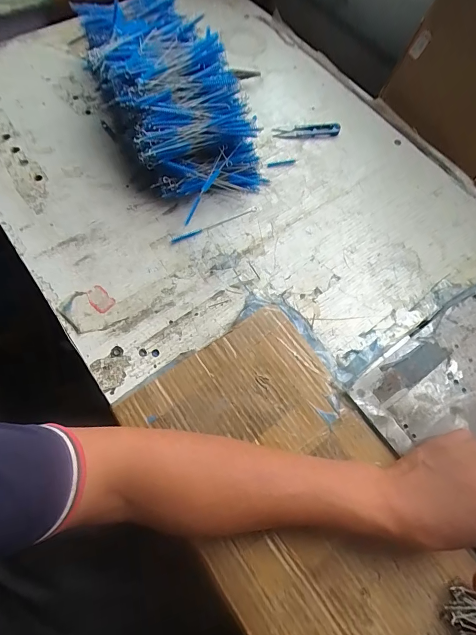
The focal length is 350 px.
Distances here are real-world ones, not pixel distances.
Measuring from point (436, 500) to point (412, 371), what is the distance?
0.14 m

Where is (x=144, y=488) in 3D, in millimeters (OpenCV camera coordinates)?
(-75, 136, 282)

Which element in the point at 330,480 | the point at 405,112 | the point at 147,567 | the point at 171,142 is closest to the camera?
the point at 330,480

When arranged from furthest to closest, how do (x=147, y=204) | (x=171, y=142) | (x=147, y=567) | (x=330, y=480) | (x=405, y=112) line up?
(x=405, y=112), (x=147, y=204), (x=171, y=142), (x=147, y=567), (x=330, y=480)

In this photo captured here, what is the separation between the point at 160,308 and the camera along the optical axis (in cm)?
42.6

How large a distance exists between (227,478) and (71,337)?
9.52 inches

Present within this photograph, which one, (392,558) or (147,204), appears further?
(147,204)

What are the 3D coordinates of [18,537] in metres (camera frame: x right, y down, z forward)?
(-0.139, 0.139, 0.222)

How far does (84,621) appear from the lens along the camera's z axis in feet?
1.16

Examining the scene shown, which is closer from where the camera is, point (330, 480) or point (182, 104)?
point (330, 480)

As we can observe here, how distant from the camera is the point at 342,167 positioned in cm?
53.4

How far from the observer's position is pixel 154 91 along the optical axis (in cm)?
43.5

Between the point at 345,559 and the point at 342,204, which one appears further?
the point at 342,204

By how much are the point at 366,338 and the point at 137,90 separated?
1.354ft

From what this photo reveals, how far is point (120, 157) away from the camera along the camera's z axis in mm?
509

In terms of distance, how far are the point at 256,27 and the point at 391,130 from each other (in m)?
0.35

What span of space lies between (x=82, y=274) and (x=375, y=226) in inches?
15.64

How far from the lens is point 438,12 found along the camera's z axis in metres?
0.52

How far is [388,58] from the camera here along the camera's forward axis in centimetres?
71.3

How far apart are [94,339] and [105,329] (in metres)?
0.02

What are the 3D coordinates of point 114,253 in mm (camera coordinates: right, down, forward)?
(-158, -82, 452)

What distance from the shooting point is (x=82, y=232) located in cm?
45.9

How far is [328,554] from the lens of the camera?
0.33 metres
